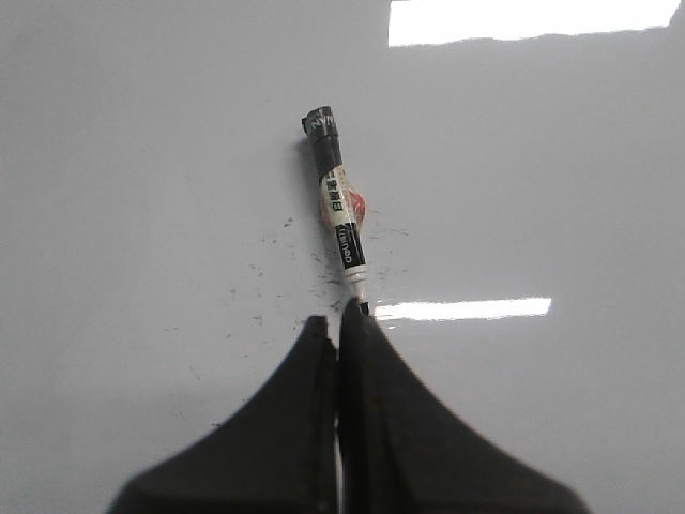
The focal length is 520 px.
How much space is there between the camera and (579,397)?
0.332 meters

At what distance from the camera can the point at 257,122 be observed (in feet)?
1.202

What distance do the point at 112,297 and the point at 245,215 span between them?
0.100 meters

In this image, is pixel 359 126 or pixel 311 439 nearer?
pixel 311 439

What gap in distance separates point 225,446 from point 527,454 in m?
0.308

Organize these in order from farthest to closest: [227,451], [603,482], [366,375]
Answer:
1. [603,482]
2. [366,375]
3. [227,451]

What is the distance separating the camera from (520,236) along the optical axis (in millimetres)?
353

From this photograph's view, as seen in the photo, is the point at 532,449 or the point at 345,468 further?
the point at 532,449

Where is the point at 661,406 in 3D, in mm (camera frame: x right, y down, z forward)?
(199, 108, 331)

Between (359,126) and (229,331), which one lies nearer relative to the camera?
(229,331)

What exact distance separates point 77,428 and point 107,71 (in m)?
0.239

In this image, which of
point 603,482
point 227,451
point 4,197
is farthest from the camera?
point 4,197

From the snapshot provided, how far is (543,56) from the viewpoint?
1.235 ft

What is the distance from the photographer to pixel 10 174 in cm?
35.7

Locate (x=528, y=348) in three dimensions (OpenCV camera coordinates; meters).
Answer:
(0.119, 0.074, 0.339)

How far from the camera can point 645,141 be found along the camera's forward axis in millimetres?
365

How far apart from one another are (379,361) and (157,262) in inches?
11.02

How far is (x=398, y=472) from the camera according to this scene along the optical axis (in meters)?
0.064

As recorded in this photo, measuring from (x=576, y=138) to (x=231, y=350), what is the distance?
0.273m

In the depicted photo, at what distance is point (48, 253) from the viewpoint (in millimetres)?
347

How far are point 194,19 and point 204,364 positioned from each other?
0.793 ft

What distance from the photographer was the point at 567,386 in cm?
33.4

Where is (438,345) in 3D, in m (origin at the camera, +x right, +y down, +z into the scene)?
(0.061, 0.072, 0.338)
